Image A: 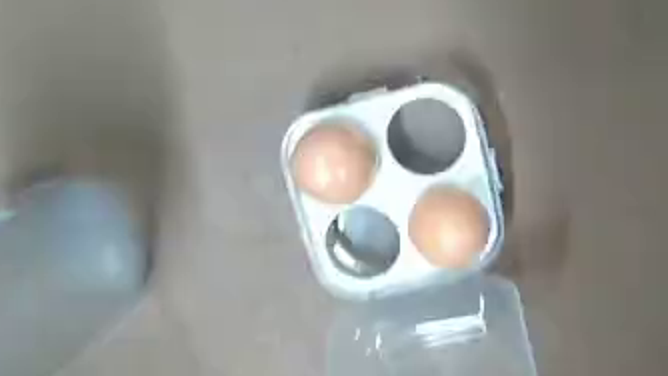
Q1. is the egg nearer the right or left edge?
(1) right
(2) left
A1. 1

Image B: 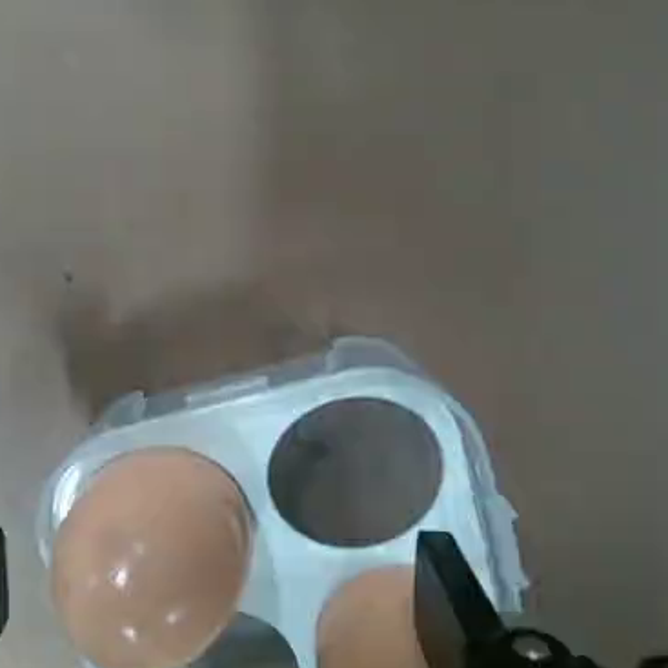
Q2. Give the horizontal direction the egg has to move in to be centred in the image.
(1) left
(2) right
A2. 2

